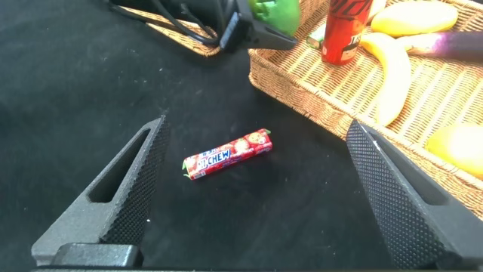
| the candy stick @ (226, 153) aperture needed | 3 cm |
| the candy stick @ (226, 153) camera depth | 35 cm |
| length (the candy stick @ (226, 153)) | 13 cm |
